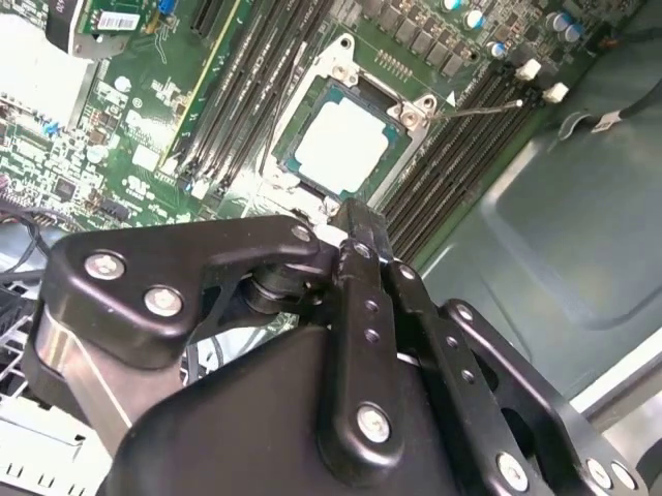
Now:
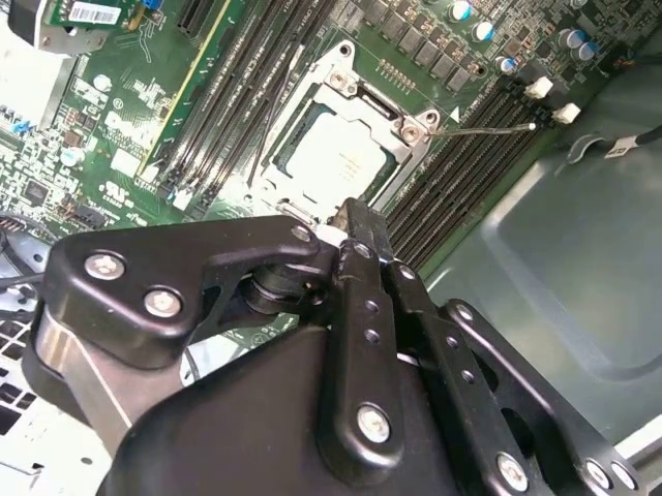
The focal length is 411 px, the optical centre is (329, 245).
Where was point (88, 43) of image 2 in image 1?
[112, 48]
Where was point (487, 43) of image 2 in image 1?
[478, 30]
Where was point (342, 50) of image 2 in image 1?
[343, 43]
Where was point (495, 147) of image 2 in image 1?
[490, 127]
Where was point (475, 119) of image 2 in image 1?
[470, 102]
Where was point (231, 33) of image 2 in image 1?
[239, 33]
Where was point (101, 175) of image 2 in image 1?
[124, 170]
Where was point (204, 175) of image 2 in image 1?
[219, 165]
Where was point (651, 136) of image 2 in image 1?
[632, 110]
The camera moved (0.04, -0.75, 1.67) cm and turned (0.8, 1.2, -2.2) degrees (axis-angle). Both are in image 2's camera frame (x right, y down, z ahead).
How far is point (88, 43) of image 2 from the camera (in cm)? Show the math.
Same point in image 1: (112, 48)
Lens distortion: small
With the camera's turn undone = (112, 48) rotated by (-0.8, -1.2, 2.2) degrees = (110, 45)
Parallax in x = 110 - 88 = 22 px
Pixels from centre = 110 - 329 = -219 px
Depth = (focal length × move right - pixels from centre × move ahead) / parallax = (411 × 0.04 - (-219) × 1.67) / 22 = (16.44 - (-365.73)) / 22 = 382.17 / 22 = 17.4 cm
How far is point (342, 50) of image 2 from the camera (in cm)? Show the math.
Same point in image 1: (343, 43)
Lens distortion: small
With the camera's turn undone = (343, 43) rotated by (-0.8, -1.2, 2.2) degrees = (342, 51)
Parallax in y = 51 - 50 = 1 px, too small to triangulate
Depth ≈ 20.5 cm
